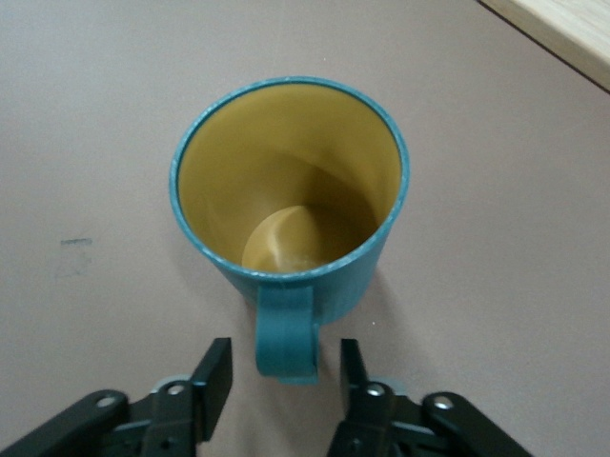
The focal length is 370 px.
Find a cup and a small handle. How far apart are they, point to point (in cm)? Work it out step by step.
Cup: at (289, 173), depth ≈ 19.5 cm
Small handle: at (287, 328), depth ≈ 11.1 cm
Difference in the image plane ≈ 6.0 cm
Depth difference = 19.5 - 11.1 = 8.4 cm
Total distance = √(difference in the image plane² + depth difference²) = √(6.0² + 8.4²) = 10.3 cm
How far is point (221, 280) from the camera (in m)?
0.21
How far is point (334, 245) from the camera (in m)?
0.22
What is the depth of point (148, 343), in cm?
19.7
